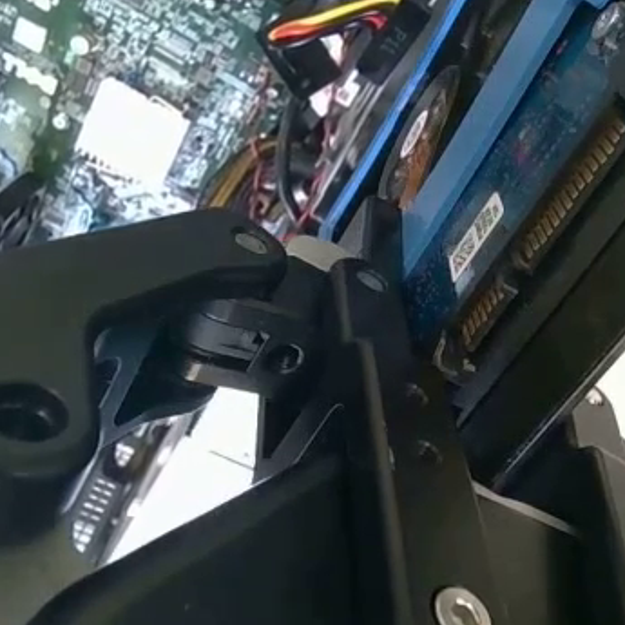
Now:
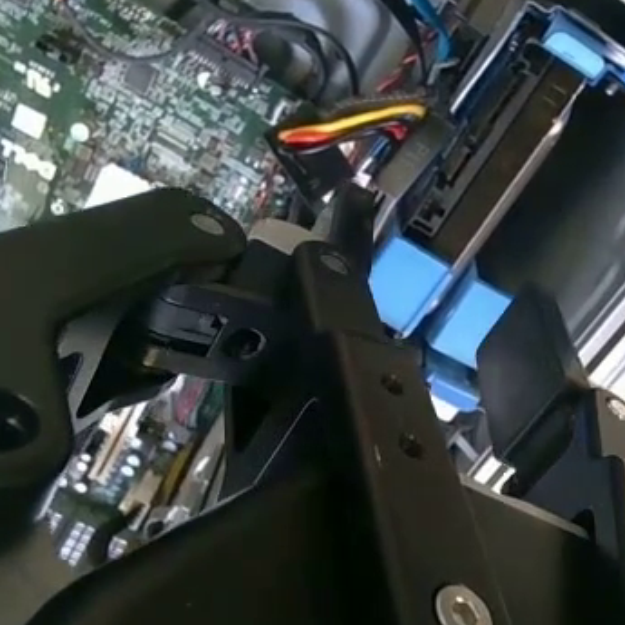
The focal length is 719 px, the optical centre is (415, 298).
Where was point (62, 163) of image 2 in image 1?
[63, 78]
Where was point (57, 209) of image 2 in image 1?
[58, 124]
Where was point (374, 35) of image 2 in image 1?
out of view
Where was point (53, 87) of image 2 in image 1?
[52, 1]
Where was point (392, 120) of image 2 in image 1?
[372, 10]
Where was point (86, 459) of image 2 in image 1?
hidden
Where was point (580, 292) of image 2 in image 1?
hidden
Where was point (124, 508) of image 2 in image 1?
hidden
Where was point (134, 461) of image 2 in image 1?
hidden
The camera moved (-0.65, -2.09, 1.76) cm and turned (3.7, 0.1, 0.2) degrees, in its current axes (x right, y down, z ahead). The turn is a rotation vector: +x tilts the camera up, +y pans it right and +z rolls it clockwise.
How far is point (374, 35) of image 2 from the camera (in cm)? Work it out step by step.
In image 1: out of view, so can't triangulate
Estimated depth ≈ 31.7 cm
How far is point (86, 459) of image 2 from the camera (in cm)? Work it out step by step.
In image 1: hidden, so can't triangulate
Estimated depth ≈ 39.9 cm
